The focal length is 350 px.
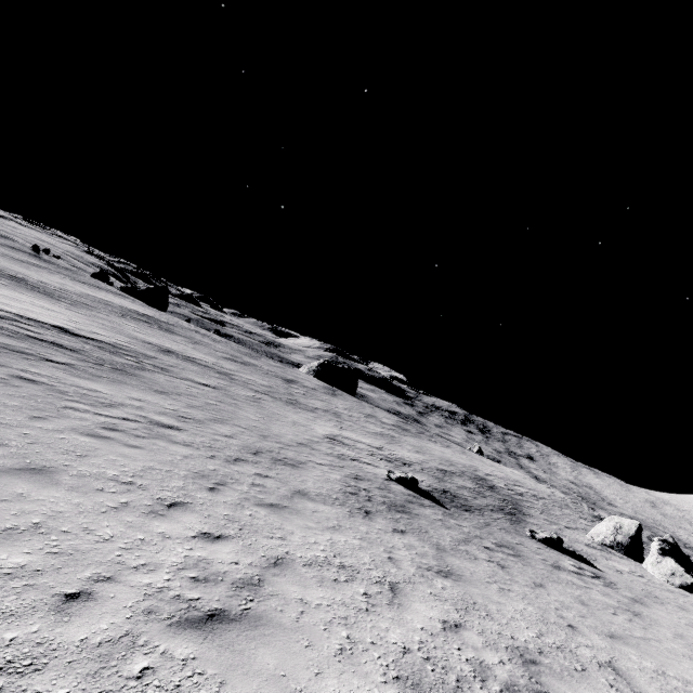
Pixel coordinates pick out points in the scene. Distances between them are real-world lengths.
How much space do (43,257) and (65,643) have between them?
8883cm

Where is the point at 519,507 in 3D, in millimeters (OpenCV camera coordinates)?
(11635, 10833, 23344)

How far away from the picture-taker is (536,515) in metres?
22.7

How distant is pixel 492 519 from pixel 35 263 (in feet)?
229

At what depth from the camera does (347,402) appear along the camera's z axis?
49375 mm

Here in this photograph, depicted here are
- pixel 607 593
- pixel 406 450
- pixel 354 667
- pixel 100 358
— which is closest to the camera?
pixel 354 667

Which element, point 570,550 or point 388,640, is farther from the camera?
point 570,550

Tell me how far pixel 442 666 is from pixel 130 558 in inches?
165

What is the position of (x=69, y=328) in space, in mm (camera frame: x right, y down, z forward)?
(-16006, -1034, 20047)

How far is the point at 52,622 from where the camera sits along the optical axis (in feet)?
10.1

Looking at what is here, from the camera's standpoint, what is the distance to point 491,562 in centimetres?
1002

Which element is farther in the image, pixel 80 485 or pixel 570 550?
pixel 570 550

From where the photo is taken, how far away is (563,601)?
8953 millimetres

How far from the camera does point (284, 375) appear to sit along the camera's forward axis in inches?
1984

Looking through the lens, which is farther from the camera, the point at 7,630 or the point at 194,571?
the point at 194,571

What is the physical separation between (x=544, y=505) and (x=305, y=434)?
73.9 ft

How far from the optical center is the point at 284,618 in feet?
13.8

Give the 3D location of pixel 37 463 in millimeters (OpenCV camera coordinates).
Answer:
(-5078, 1930, 5691)

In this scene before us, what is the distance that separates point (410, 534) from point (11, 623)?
8.82 metres

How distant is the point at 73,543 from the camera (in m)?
4.23

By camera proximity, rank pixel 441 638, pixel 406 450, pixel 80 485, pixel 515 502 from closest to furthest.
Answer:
pixel 441 638, pixel 80 485, pixel 515 502, pixel 406 450

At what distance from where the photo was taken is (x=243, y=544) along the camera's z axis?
5.74 meters

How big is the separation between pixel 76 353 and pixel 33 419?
9.28 meters
